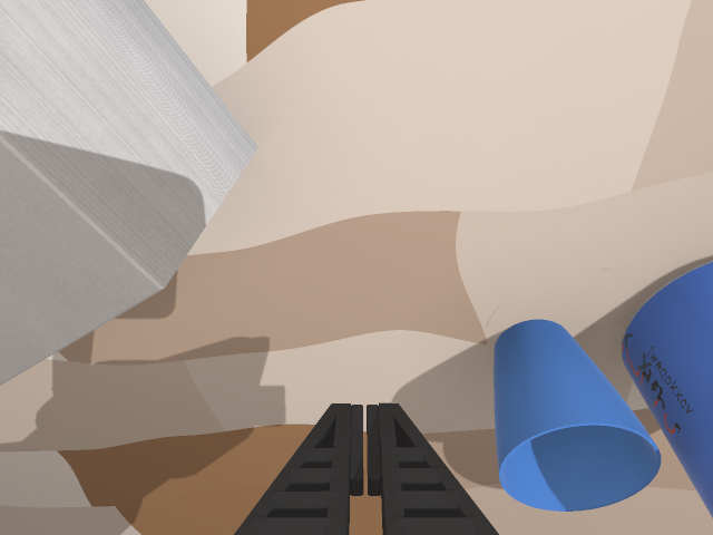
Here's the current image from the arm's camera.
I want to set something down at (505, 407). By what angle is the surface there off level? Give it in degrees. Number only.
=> 81
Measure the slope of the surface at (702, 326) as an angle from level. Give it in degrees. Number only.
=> 90
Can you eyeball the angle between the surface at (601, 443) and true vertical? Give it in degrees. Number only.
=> 8
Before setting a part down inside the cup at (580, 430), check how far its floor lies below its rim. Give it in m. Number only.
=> 0.052
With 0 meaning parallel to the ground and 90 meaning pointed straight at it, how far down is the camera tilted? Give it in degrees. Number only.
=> 55
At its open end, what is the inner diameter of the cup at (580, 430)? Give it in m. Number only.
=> 0.046
